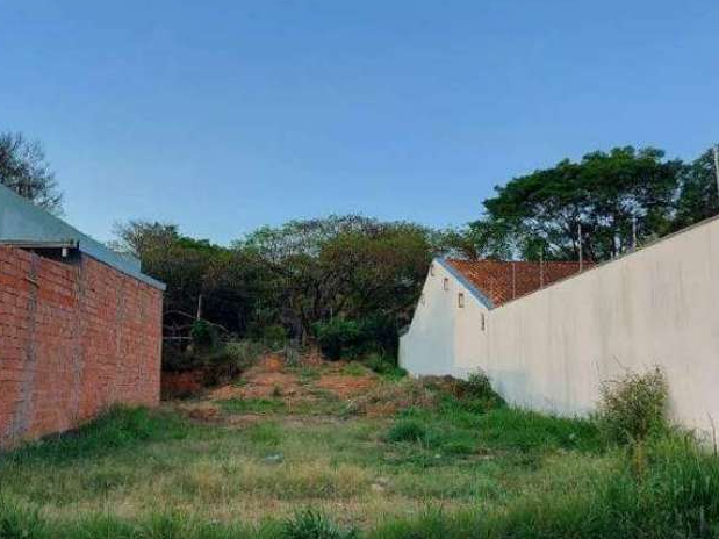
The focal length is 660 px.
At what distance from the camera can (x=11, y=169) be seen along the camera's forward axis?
79.6ft

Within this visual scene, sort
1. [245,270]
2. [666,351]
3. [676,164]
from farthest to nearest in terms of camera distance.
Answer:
[245,270], [676,164], [666,351]

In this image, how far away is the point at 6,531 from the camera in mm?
3578

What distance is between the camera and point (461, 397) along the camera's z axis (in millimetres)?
14290

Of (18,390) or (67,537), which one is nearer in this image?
(67,537)

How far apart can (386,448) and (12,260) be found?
15.9 feet

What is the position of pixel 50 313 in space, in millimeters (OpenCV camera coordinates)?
(-3727, 526, 7997)

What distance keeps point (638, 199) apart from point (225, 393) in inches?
582

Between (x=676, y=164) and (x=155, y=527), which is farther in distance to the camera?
(x=676, y=164)

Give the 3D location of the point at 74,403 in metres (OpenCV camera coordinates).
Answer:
(-3.80, 1.79, 8.86)

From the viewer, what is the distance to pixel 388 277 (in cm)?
2642

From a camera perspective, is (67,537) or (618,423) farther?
(618,423)

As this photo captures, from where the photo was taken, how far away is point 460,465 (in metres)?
7.12

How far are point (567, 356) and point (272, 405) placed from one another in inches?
292

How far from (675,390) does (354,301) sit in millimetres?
21383

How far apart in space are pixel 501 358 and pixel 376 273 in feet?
41.2

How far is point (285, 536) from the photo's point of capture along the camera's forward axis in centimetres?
374

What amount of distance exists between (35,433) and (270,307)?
19.6m

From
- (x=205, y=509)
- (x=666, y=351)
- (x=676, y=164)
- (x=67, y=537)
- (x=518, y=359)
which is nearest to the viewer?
(x=67, y=537)

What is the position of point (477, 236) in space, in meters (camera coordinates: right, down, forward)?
(4.83, -1.35, 27.11)

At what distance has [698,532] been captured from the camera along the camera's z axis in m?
3.84

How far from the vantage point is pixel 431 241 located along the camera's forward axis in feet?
90.6

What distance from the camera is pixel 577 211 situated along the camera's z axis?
23665 mm
